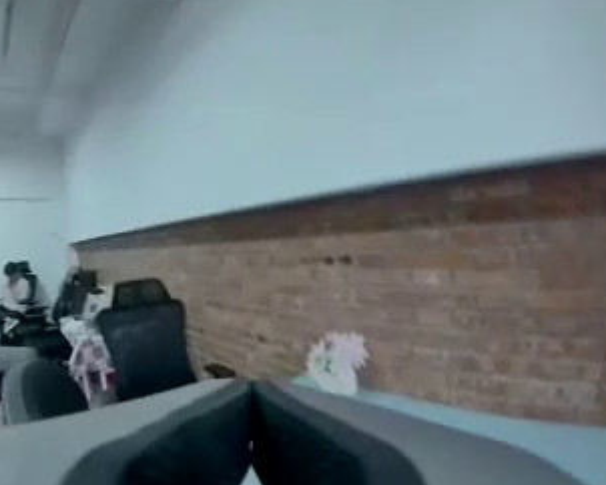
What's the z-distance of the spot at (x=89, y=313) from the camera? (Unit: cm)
173.5 centimeters.
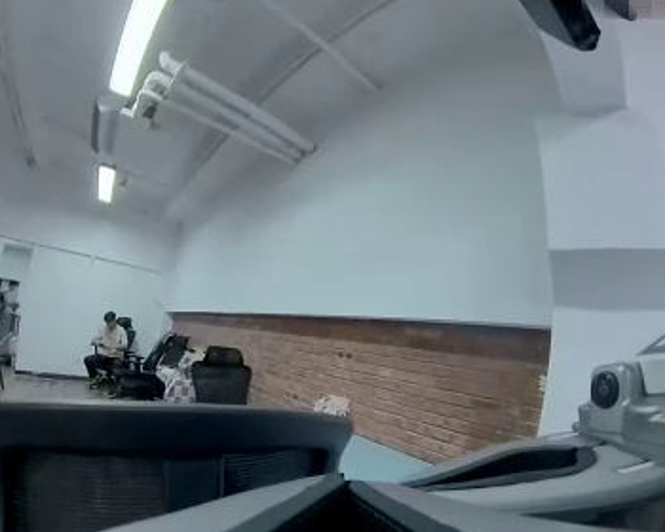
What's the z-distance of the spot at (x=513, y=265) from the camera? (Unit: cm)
107.1 centimeters.
